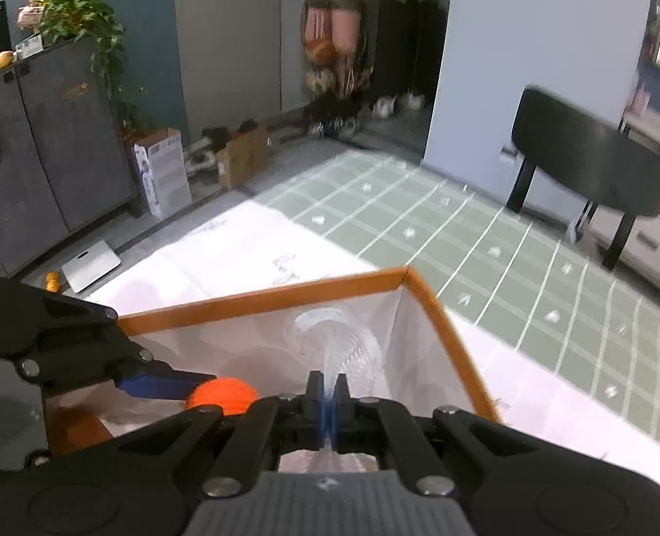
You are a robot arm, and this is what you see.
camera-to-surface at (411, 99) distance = 284.7 centimetres
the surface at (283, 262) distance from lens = 36.6 centimetres
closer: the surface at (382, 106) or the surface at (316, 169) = the surface at (316, 169)
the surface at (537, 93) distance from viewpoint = 62.5 centimetres
